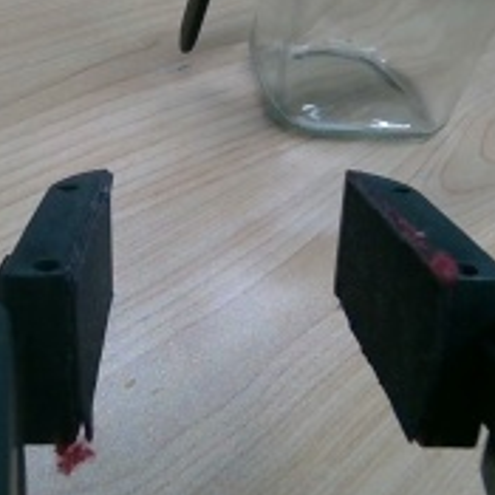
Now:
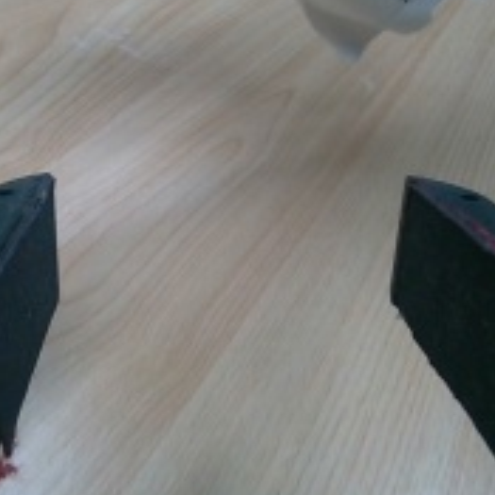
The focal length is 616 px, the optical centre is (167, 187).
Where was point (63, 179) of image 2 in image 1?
[489, 71]
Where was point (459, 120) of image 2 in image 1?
out of view
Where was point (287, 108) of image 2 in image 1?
out of view
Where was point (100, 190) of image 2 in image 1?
out of view
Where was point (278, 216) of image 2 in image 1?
out of view
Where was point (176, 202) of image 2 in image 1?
out of view
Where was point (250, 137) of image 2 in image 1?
out of view
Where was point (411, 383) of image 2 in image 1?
out of view
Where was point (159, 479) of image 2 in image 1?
out of view
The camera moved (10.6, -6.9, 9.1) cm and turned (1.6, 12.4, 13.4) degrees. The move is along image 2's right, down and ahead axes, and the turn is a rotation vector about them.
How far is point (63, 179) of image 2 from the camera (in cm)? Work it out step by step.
Same point in image 1: (489, 71)
Lens distortion: small
With the camera's turn undone = (489, 71) rotated by (-1.6, -12.4, -13.4) degrees = (304, 46)
Parallax in x = 304 − 63 = 241 px
Pixels from centre = 304 − 167 = 137 px
Depth = (focal length × move right − pixels from centre × move ahead) / parallax = (616 × 10.6 − 137 × 9.1) / 241 = (6529.6 − 1246.7) / 241 = 5282.9 / 241 = 21.9 cm
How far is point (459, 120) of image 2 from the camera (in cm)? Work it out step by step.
Same point in image 1: out of view, so can't triangulate
Depth by eye ≈ 26.9 cm
